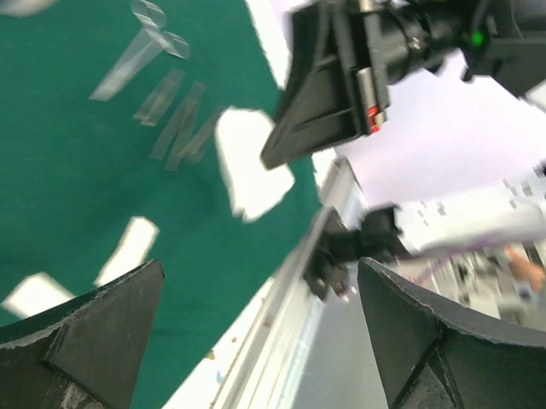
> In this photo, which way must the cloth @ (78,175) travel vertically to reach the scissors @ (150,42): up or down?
up
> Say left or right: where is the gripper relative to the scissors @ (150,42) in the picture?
right
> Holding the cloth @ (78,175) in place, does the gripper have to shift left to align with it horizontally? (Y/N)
Y
